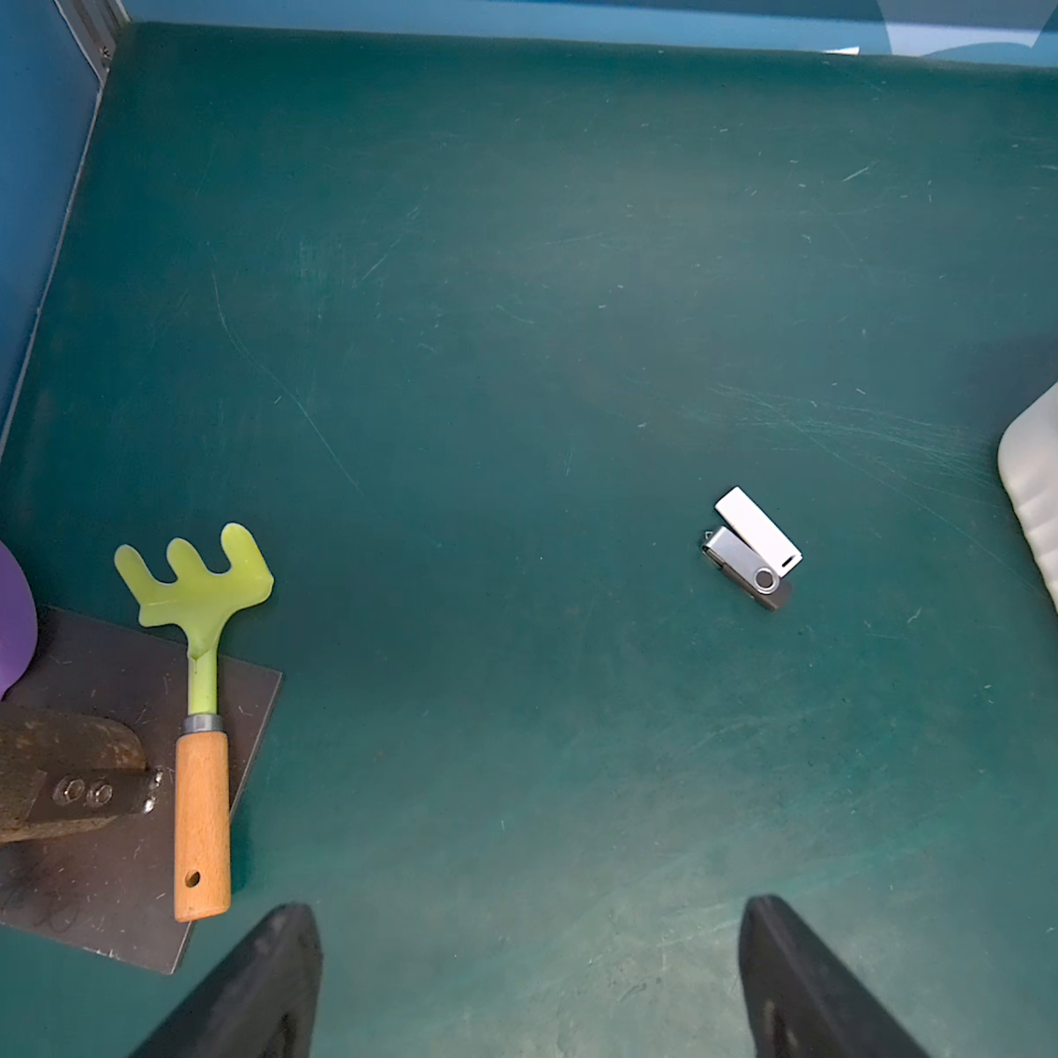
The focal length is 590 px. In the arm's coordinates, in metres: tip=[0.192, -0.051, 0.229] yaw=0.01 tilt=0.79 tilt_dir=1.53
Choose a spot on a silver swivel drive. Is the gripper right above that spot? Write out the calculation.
Silver swivel drive: pixel (740, 562)
Going straight down, the gripper lands at: (517, 799)
Error right in the image ≈ 0.125 m
Error up in the image ≈ 0.117 m
Image right, in the arm's axes = (cos(yaw), sin(yaw)) = (cos(0.01), sin(0.01)) = (1.000, 0.010)
Image up, in the arm's axes = (-sin(yaw), cos(yaw)) = (-0.010, 1.000)
Move = error right * image right + error up * image up = 0.125 * (1.000, 0.010) + 0.117 * (-0.010, 1.000) = (0.124, 0.118) m
Goal = tip + move = (0.192, -0.051) + (0.124, 0.118) = (0.316, 0.067) m
Length of the move = sqrt(0.124^2 + 0.118^2) = 0.171 m
Lined up (within 0.02 m)? 0.171 >= 0.02, so no
